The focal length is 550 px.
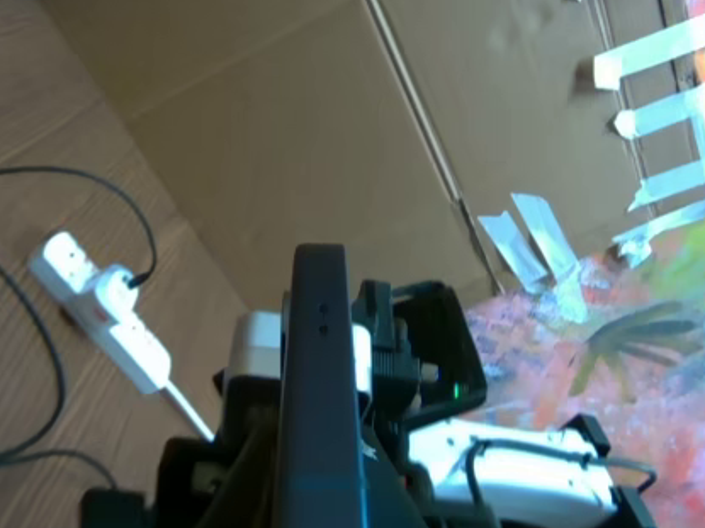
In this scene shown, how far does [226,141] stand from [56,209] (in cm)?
34.0

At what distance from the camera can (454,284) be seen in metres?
1.059

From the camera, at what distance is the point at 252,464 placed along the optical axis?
0.076 meters

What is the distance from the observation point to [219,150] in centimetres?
90.3

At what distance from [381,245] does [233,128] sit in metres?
0.332

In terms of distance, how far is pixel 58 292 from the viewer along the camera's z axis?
1.797 feet

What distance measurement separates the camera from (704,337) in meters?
1.166

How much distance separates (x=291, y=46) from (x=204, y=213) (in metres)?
0.319

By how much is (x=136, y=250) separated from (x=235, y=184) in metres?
0.241

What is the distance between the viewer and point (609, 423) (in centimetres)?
126.8

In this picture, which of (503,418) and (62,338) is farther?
(503,418)

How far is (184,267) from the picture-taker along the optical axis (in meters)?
0.863

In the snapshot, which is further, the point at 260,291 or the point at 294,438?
the point at 260,291

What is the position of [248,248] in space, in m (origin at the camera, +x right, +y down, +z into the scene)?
(-0.189, -0.028, 0.994)

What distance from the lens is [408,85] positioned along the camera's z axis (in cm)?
87.1

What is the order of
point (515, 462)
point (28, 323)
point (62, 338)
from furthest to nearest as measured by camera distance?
1. point (62, 338)
2. point (28, 323)
3. point (515, 462)

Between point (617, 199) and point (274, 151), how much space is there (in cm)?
60.9

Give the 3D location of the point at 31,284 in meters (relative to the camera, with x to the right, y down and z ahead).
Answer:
(-0.317, 0.020, 0.528)

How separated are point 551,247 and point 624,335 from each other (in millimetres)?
281

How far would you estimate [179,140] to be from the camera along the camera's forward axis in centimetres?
89.1

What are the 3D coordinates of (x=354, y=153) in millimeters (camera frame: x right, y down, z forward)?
(1, -185, 921)

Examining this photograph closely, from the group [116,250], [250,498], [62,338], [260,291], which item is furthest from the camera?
[260,291]

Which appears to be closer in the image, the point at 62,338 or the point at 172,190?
the point at 62,338
